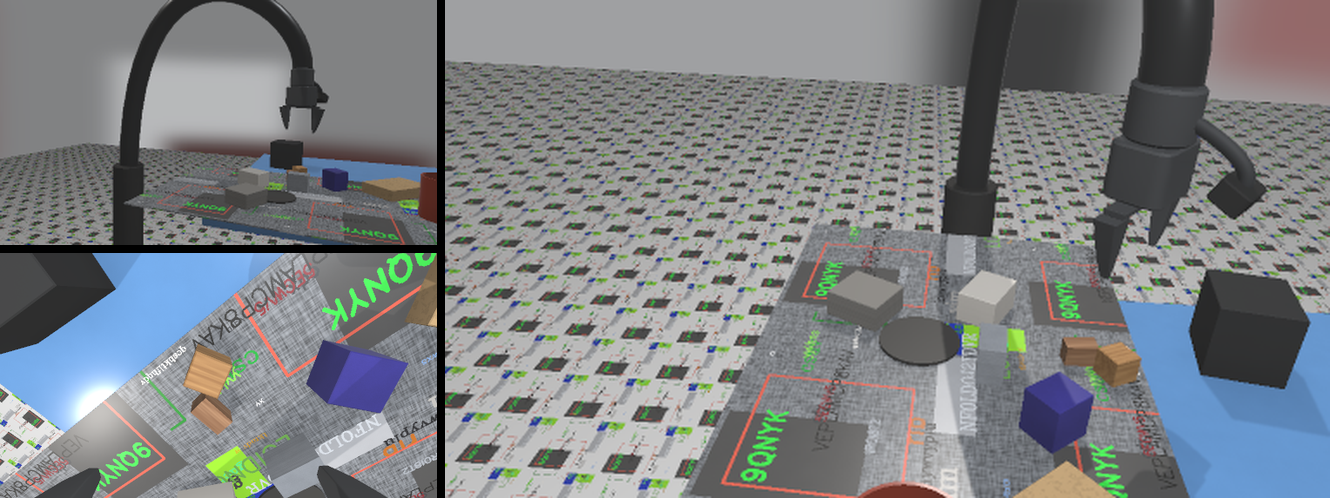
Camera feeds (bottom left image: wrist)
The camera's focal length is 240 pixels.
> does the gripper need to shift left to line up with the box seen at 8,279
yes
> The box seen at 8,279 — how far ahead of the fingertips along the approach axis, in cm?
5.3cm
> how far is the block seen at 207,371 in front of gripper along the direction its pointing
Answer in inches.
4.1in
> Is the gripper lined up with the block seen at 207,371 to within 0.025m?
yes
